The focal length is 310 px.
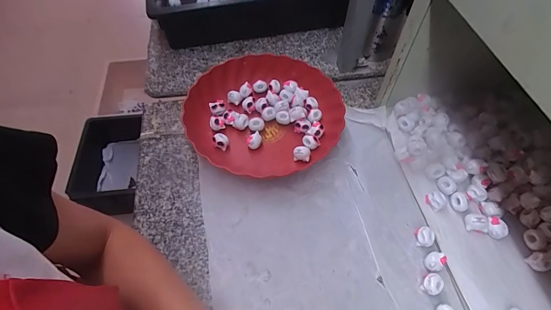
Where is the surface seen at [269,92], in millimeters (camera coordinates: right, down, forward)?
(-11, -109, 542)

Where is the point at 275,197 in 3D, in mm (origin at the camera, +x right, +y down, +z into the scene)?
(0, 61, 444)

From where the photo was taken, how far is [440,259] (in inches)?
15.20

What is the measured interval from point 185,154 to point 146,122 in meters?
0.106

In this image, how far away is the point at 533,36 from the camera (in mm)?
242

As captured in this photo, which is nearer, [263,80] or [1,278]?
[1,278]

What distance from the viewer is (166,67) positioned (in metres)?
0.610

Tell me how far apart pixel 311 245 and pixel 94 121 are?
1328 millimetres

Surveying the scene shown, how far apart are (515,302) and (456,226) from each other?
0.099 m

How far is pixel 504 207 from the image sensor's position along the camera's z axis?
16.48 inches

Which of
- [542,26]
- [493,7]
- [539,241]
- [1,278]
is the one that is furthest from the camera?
[539,241]

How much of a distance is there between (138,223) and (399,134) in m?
0.408

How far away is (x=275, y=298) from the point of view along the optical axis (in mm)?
375

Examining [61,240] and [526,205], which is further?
[526,205]

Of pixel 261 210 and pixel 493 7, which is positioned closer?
pixel 493 7

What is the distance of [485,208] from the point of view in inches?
16.24

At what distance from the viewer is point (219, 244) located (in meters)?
0.411

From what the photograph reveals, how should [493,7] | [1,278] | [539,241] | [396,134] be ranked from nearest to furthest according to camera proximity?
[1,278] → [493,7] → [539,241] → [396,134]

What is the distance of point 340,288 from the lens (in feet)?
1.234

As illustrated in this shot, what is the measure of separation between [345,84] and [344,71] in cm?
2.4

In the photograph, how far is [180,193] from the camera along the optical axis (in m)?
0.454

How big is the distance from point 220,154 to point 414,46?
324mm

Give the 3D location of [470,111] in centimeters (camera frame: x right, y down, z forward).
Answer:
(31.7, -7.1, 50.5)
